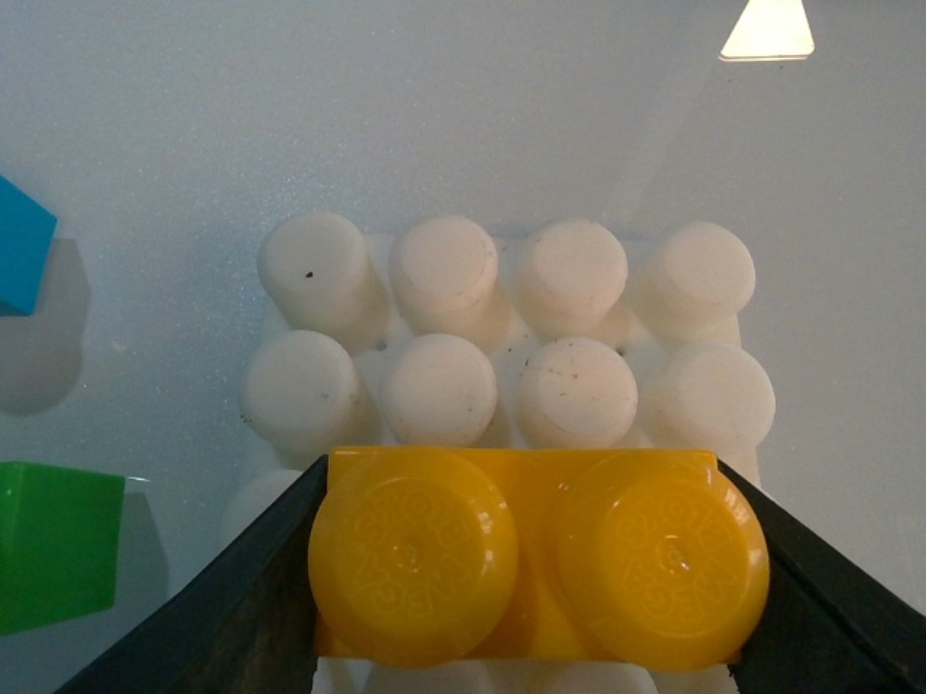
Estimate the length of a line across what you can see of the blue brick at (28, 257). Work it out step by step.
Physical size ≈ 3.2 cm
Endpoints: (28, 195), (28, 314)
Size in pixels = 314 − 195 = 119 px
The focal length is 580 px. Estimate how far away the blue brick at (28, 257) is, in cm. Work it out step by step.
Distance = focal length × physical size ÷ size in pixels = 580 × 3.2 ÷ 119 = 15.6 cm
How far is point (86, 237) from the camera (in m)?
0.169
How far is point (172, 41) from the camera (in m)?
0.192
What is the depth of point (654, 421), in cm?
12.9
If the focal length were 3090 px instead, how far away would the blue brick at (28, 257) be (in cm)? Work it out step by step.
Distance = focal length × physical size ÷ size in pixels = 3090 × 3.2 ÷ 119 = 83.1 cm
